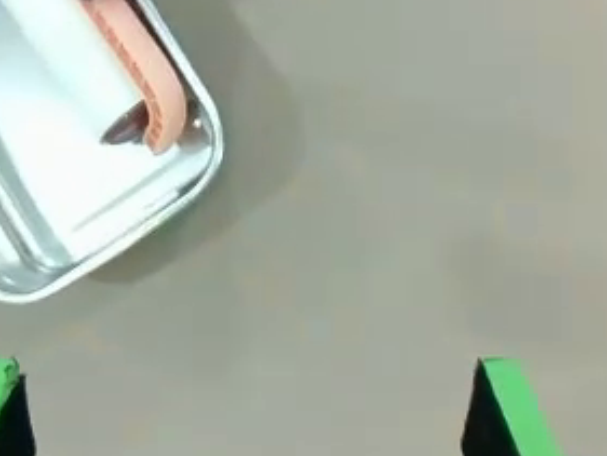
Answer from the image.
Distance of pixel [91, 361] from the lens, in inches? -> Roughly 14.4 in from the viewpoint.
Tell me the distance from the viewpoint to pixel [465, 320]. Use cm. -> Around 35.5 cm.
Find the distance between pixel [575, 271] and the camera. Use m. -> Somewhere near 0.351 m.
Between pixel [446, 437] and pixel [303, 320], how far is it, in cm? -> 8.8 cm or so.
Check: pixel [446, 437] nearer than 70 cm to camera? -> yes
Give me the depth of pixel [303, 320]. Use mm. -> 359 mm from the camera.
